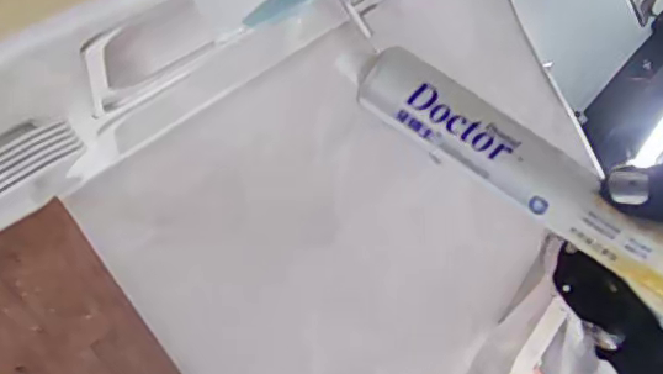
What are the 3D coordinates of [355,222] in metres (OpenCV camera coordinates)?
(0.028, 0.048, 0.873)

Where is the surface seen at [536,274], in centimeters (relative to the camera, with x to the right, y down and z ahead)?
(31.4, 14.0, 109.0)

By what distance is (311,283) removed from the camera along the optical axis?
0.80 metres

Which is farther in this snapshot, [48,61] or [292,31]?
[292,31]

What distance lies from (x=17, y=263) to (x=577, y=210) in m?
0.47

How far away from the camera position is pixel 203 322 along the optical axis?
2.276 ft

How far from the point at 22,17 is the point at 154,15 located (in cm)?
15.1

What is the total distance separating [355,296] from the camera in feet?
2.77

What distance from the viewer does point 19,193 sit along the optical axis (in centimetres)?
58.1

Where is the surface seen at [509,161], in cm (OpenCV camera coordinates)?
(7.8, -1.0, 31.8)

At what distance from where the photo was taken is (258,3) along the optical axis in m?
0.30

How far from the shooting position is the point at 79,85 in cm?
62.3

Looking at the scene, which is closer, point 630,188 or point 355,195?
point 630,188

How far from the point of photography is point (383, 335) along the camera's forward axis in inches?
33.78

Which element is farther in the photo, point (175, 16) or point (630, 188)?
point (175, 16)

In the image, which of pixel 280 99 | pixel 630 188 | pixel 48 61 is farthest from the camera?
pixel 280 99

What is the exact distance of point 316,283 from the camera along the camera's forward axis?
31.78 inches

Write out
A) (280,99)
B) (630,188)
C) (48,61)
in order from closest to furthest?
(630,188) < (48,61) < (280,99)

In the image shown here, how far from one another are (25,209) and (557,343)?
2.663ft

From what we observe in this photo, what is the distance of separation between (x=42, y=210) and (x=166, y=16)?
9.13 inches

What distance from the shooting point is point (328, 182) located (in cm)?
85.7

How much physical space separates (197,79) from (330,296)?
302 mm

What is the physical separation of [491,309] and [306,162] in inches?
14.64
